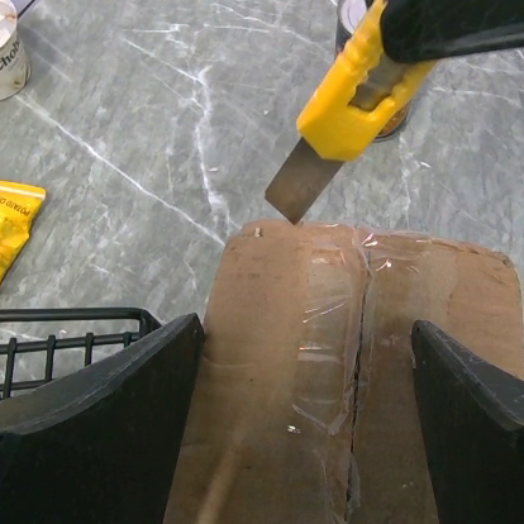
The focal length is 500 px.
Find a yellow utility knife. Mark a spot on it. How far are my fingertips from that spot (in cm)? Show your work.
Where the fingertips would meet: pixel (303, 330), depth ≈ 14.9 cm
Yellow utility knife: pixel (366, 87), depth ≈ 11.9 cm
Ahead = object depth - fingertip depth = 11.9 - 14.9 = -3.0 cm
Right of the fingertips ≈ 1.6 cm
Down from the fingertips ≈ -6.2 cm
Distance = sqrt(ahead^2 + right^2 + down^2) = sqrt((-3.0)^2 + 1.6^2 + (-6.2)^2) = 7.1 cm
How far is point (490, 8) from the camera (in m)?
0.097
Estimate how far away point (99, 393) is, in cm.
8.7
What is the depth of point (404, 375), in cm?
14.6
